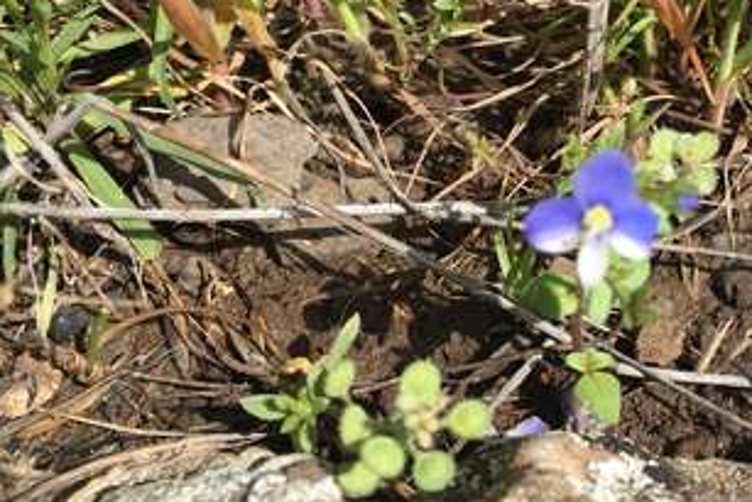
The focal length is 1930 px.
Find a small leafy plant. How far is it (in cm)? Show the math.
Location: (608, 246)
Opposite edges: (574, 395), (667, 131)
Apparent size = √((667 − 574)² + (395 − 131)²) = 280 px
Real size ≈ 2.2 cm
Distance = focal length × real size ÷ apparent size = 1930 × 2.2 ÷ 280 = 15.2 cm
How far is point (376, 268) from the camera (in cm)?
17.8
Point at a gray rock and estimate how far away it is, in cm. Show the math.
Location: (219, 140)
Opposite edges: (155, 177), (312, 138)
Apparent size = √((312 − 155)² + (177 − 138)²) = 162 px
Real size ≈ 1.5 cm
Distance = focal length × real size ÷ apparent size = 1930 × 1.5 ÷ 162 = 17.9 cm
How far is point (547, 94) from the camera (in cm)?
18.5
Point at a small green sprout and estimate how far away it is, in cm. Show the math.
Location: (371, 434)
Opposite edges: (246, 397), (483, 437)
Apparent size = √((483 − 246)² + (437 − 397)²) = 240 px
Real size ≈ 1.9 cm
Distance = focal length × real size ÷ apparent size = 1930 × 1.9 ÷ 240 = 15.3 cm
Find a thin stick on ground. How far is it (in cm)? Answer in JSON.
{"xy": [500, 297], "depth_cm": 16.9}
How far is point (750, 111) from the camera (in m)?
0.183
